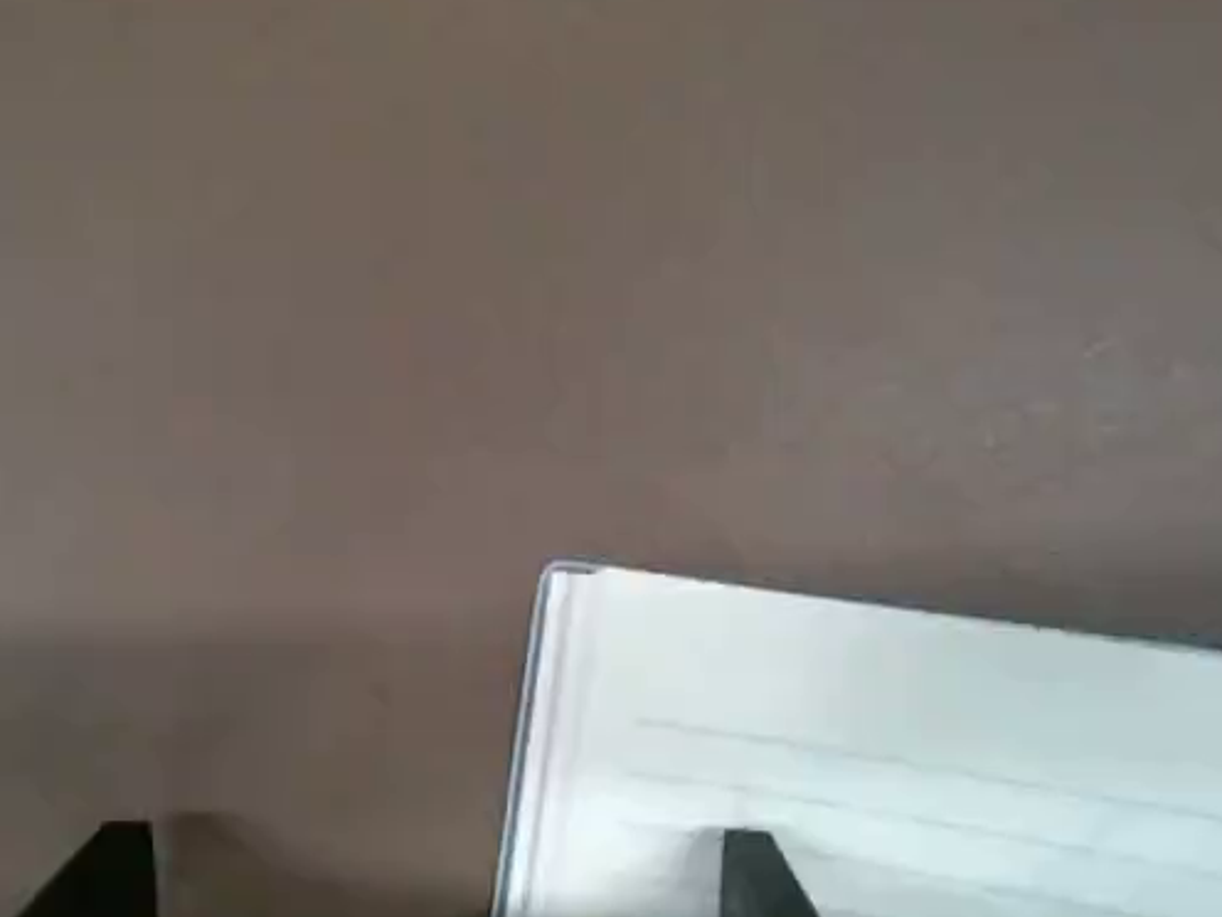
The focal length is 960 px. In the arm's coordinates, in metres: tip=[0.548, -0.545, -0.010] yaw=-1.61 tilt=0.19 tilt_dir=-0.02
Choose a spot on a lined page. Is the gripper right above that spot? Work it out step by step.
Lined page: at (930, 760)
Where the gripper would land: (441, 838)
Offset right in the image ≈ 0.073 m
Offset up in the image ≈ 0.015 m
Image right, in the arm's axes = (cos(yaw), sin(yaw)) = (cos(-1.61), sin(-1.61)) = (-0.039, -0.999)
Image up, in the arm's axes = (-sin(yaw), cos(yaw)) = (0.999, -0.039)
Move = offset right × image right + offset up × image up = 0.073 × (-0.039, -0.999) + 0.015 × (0.999, -0.039) = (0.012, -0.074) m
New position = tip + move = (0.548, -0.545) + (0.012, -0.074) = (0.560, -0.619) m
Length of the move = √(0.012² + (-0.074)²) = 0.075 m
Lined up (within 0.02 m)? 0.075 ≥ 0.02, so no
